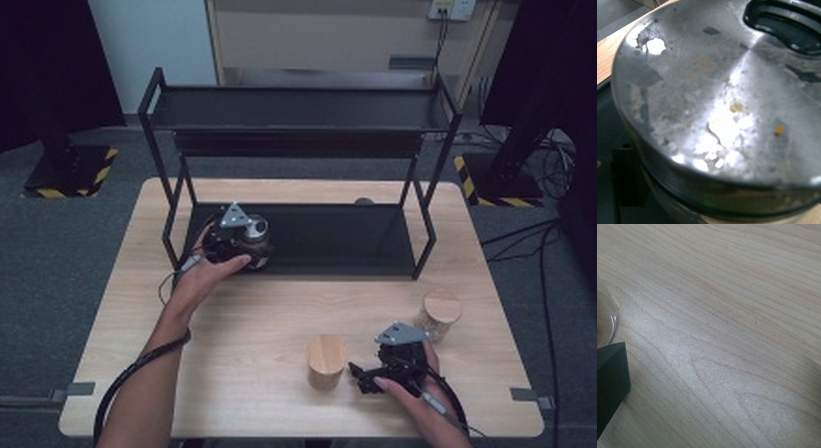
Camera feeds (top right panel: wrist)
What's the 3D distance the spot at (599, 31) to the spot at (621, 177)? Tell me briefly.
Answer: Just about 178.7cm.
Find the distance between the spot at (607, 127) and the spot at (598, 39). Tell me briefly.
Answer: Estimated: 157.6cm.
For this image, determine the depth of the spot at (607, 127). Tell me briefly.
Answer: It's 17.3cm away.
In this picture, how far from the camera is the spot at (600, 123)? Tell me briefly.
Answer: Estimated at 17.5cm.
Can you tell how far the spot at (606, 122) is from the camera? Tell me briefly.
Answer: 17.5cm, roughly.
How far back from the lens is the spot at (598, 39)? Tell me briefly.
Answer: I'd say 145.7cm.
